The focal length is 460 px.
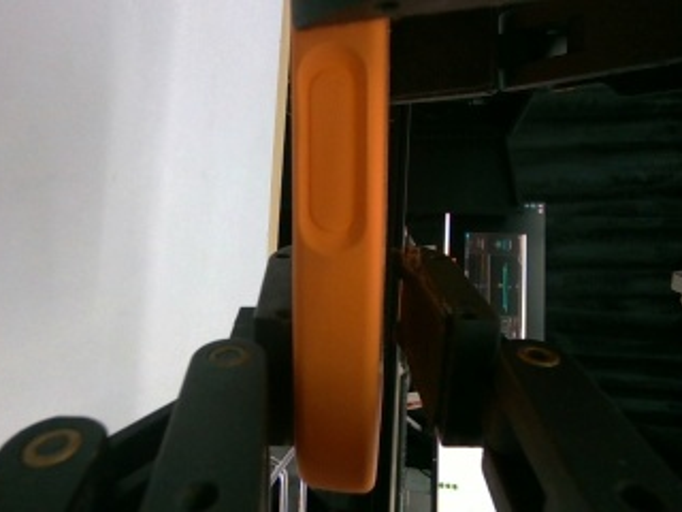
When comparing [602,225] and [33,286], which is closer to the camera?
[33,286]

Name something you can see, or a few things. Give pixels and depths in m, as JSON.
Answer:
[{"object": "case", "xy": [344, 214], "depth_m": 0.058}]

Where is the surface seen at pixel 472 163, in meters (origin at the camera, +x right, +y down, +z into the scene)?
(0.526, -0.374, 1.888)

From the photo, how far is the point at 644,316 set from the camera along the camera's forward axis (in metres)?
2.04

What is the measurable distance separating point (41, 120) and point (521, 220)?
168.9 centimetres

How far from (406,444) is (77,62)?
1697 millimetres

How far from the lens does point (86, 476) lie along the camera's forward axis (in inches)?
1.99

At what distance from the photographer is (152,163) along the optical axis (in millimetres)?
253

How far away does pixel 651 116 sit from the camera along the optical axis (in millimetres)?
2171

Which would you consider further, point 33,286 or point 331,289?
point 33,286

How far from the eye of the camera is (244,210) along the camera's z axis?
389mm

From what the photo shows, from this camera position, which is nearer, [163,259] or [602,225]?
[163,259]

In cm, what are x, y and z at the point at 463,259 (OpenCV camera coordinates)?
(43.5, 1.1, 167.5)

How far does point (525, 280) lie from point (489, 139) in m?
0.71

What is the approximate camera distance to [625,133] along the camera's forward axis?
2169 mm

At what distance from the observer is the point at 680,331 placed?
2.03 metres

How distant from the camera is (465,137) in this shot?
202.1cm

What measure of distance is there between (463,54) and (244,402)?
105mm
